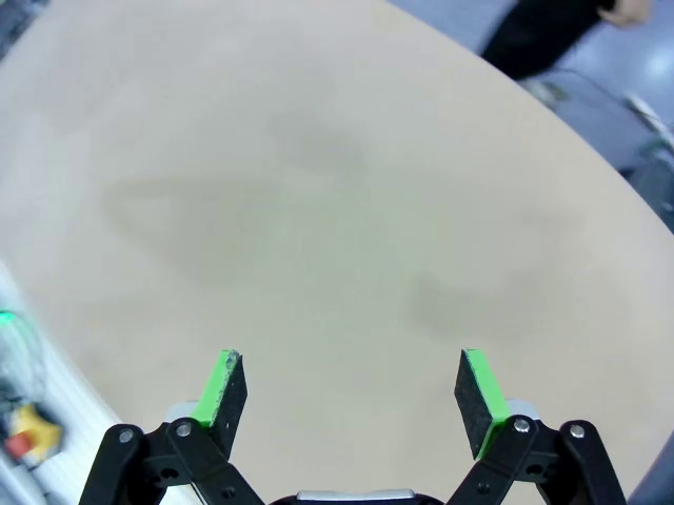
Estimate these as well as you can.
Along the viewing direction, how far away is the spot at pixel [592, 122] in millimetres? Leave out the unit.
1288
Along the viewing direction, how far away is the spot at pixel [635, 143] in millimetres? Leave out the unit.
1270
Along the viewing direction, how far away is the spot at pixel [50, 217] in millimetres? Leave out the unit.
396
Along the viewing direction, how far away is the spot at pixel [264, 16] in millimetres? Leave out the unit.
406
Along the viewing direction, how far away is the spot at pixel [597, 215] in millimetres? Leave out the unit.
357
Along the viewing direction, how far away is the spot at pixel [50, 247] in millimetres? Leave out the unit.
392
